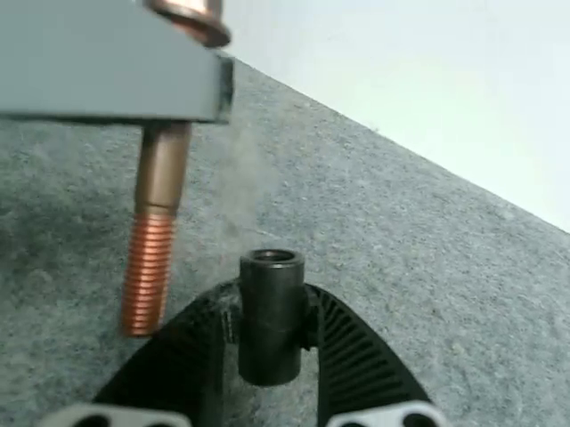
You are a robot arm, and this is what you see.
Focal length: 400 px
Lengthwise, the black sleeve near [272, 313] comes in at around 0.039 m.
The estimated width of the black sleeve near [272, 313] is 0.019 m.
